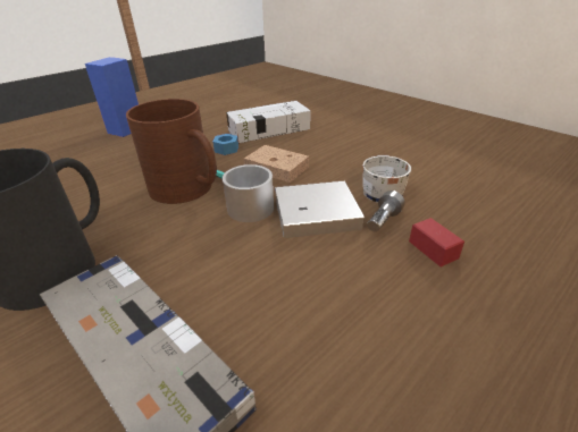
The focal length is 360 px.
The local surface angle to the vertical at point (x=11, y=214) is 0°.
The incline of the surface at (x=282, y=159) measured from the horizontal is 1°.
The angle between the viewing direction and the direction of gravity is 54°.
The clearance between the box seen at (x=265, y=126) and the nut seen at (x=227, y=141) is 11 mm.
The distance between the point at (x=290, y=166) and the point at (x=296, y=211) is 119 mm.
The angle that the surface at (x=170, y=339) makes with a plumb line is 90°.
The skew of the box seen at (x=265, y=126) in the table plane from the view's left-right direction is 24°.
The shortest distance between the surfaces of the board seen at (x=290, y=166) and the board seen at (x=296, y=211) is 42 mm.
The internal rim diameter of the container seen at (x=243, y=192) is 55 mm.
